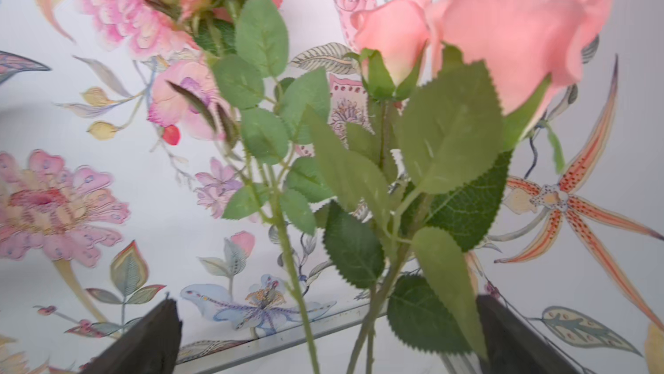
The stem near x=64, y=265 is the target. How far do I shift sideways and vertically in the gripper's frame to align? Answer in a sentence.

Move 30.7 cm to the left and 17.9 cm down.

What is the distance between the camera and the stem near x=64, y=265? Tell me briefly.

Close to 34.8 cm.

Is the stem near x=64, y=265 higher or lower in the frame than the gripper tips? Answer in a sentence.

The stem near x=64, y=265 is higher in the frame.

